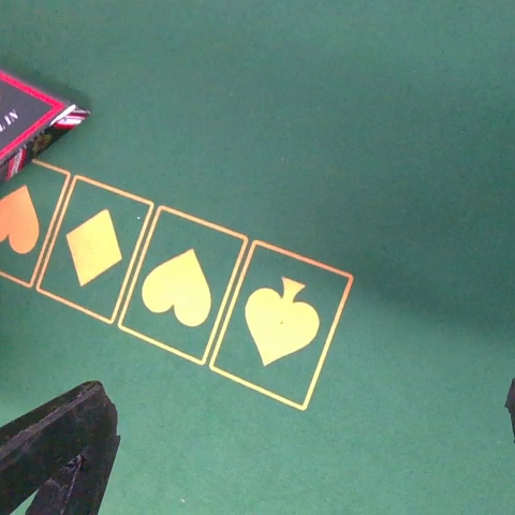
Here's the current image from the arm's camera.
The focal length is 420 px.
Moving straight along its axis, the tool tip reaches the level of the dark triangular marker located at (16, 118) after 12.1cm.
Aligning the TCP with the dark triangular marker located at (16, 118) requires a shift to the left.
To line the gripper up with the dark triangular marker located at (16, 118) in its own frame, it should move 13.0cm left and 4.6cm up.
